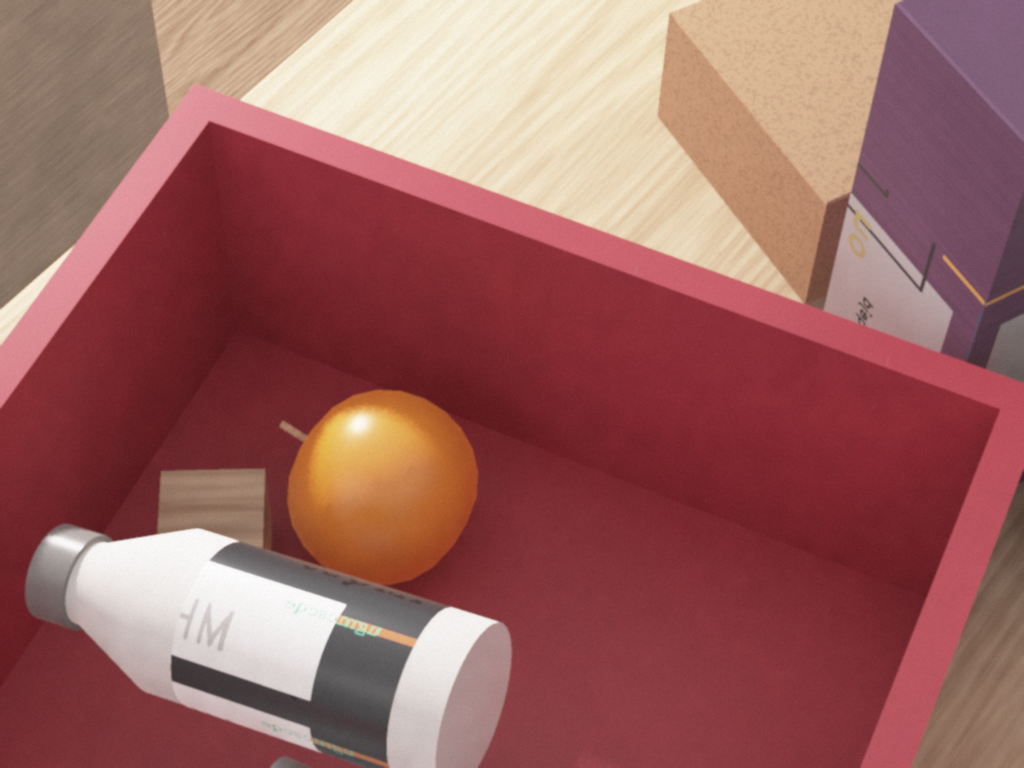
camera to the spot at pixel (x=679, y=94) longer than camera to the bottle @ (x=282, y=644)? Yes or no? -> yes
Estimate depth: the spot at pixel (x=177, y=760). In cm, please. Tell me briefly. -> The depth at the spot at pixel (x=177, y=760) is 71.3 centimetres.
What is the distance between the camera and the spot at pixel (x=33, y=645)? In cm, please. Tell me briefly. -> The spot at pixel (x=33, y=645) sits 73.7 centimetres from the camera.
